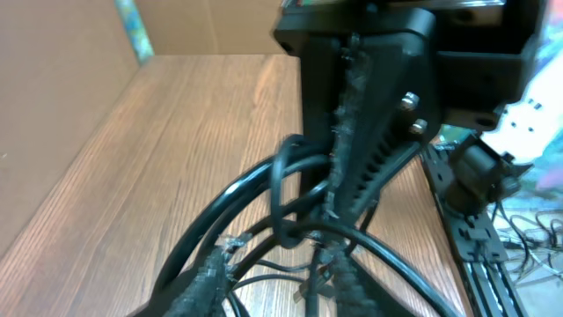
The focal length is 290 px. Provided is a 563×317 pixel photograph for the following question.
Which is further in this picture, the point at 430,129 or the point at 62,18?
the point at 62,18

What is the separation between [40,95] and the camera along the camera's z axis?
0.55m

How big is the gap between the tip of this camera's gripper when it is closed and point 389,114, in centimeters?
6.2

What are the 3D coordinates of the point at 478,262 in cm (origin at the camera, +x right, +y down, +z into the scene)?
(29.2, 15.5, 42.3)

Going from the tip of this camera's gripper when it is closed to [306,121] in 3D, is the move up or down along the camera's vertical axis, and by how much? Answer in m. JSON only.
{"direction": "up", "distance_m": 0.049}

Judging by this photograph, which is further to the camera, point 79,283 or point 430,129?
point 79,283

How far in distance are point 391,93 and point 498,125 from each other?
62 millimetres

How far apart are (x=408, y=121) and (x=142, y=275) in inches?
18.73

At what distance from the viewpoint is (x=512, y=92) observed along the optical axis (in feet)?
0.34

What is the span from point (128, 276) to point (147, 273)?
2.9 centimetres

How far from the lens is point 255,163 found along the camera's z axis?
59.8 centimetres

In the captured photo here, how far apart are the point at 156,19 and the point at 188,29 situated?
0.318 feet

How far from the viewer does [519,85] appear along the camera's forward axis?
0.10 m

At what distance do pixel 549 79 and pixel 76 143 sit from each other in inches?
32.51

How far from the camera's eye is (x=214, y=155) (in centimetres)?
61.8

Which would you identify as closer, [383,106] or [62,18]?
[383,106]

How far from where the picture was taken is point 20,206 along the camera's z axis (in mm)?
512

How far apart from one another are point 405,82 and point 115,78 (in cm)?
85.8

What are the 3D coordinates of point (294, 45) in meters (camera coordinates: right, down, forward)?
(0.005, -0.052, 0.130)

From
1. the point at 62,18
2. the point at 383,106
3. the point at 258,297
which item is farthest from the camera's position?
the point at 62,18

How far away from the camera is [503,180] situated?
36.0 centimetres

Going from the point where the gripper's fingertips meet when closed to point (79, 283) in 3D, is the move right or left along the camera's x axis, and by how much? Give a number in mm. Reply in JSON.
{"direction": "left", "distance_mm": 318}

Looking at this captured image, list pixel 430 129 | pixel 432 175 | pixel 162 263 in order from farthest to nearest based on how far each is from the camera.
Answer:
pixel 432 175 > pixel 162 263 > pixel 430 129

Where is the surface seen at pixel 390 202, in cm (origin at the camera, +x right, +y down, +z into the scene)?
(19.7, 7.9, 52.2)

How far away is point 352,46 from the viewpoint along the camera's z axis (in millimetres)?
103

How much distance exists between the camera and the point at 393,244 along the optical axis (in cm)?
46.9

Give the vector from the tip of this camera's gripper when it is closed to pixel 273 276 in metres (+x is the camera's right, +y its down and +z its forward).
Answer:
(-0.013, 0.146, 0.344)
